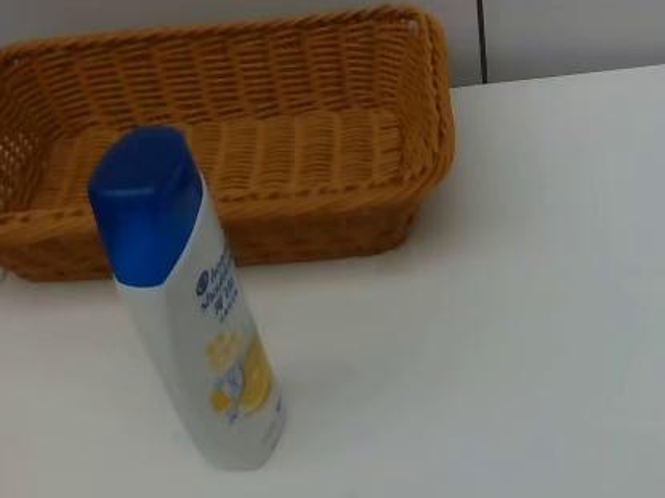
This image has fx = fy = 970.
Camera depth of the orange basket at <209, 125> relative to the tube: farther.
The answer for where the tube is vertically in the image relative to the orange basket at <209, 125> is down.
